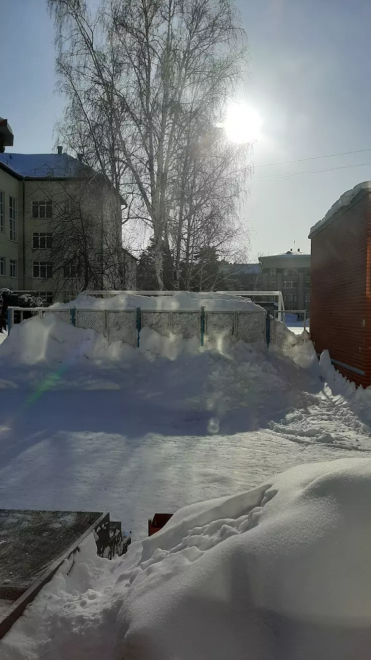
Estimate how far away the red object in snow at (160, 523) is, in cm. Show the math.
Edge pixels: (148, 535), (173, 513)
Actual size: about 24.7 cm
Size in pixels = sqrt((173 - 148)^2 + (535 - 513)^2) = 33 px
Focal length: about 440 px
Depth = focal length * actual size / size in pixels = 440 * 24.7 / 33 = 329.3 cm
